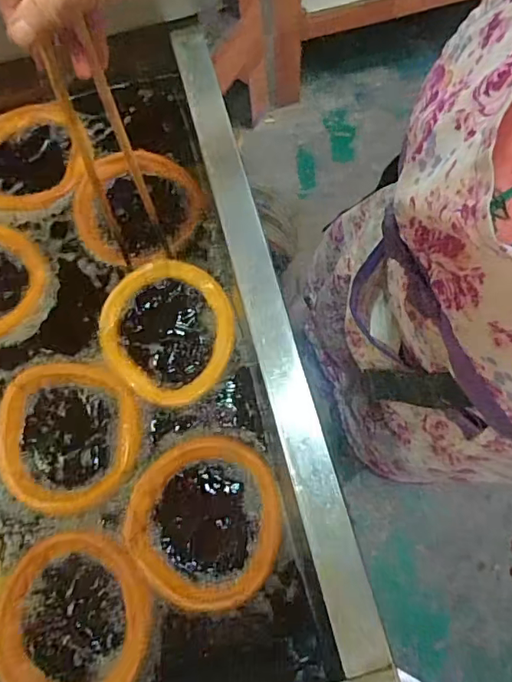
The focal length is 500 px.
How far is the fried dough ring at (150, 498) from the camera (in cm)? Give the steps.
Endpoints: (210, 434), (209, 614)
True span ≈ 18.9 cm
Span in pixels = sqrt((210 - 209)^2 + (614 - 434)^2) = 180 px
Distance from the camera = focal length * true span / span in pixels = 500 * 18.9 / 180 = 52.5 cm
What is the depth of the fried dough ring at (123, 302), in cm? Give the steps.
Endpoints: (166, 257), (166, 408)
True span ≈ 17.8 cm
Span in pixels = 408 - 257 = 151 px
Distance from the camera = focal length * true span / span in pixels = 500 * 17.8 / 151 = 58.9 cm
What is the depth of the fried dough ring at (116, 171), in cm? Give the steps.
Endpoints: (72, 207), (205, 207)
True span ≈ 16.9 cm
Span in pixels = 205 - 72 = 133 px
Distance from the camera = focal length * true span / span in pixels = 500 * 16.9 / 133 = 63.5 cm
